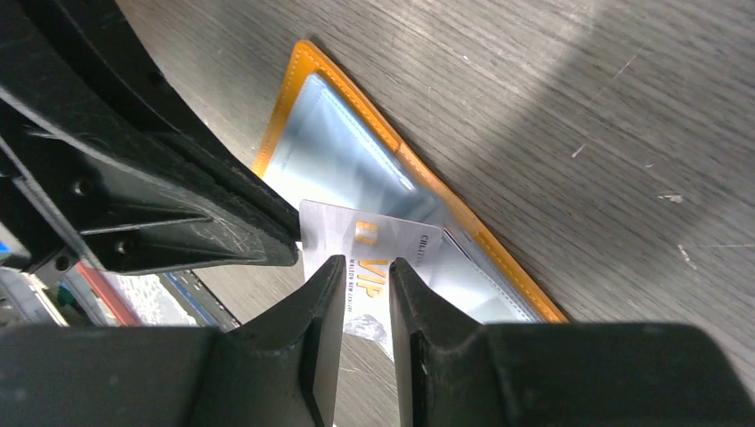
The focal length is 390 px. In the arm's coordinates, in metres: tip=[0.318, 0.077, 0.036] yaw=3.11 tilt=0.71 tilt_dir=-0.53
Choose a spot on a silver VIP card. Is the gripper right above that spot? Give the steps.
Silver VIP card: at (405, 233)
Going straight down, the gripper lands at: (376, 255)
Offset right in the picture ~ 0.009 m
Offset up in the picture ~ 0.011 m
Picture right, in the arm's axes = (cos(yaw), sin(yaw)) = (cos(3.11), sin(3.11)) = (-1.000, 0.032)
Picture up, in the arm's axes = (-sin(yaw), cos(yaw)) = (-0.032, -1.000)
Move = offset right * picture right + offset up * picture up = 0.009 * (-1.000, 0.032) + 0.011 * (-0.032, -1.000) = (-0.009, -0.011) m
Target = tip + move = (0.318, 0.077) + (-0.009, -0.011) = (0.309, 0.066) m
Distance to move = sqrt((-0.009)**2 + (-0.011)**2) = 0.014 m
Lined up (within 0.02 m)? 0.014 < 0.02, so yes
